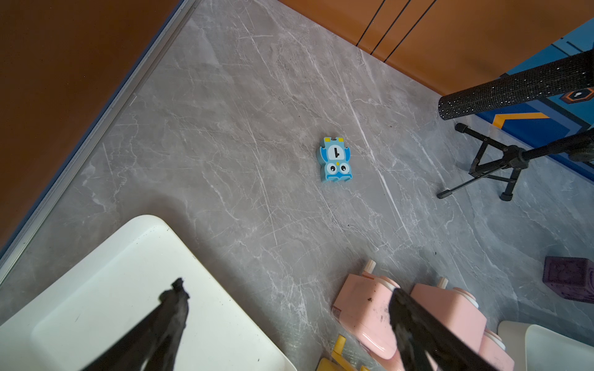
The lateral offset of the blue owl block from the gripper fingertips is 6.9 centimeters right.
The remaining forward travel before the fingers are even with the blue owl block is 26.4 centimeters.
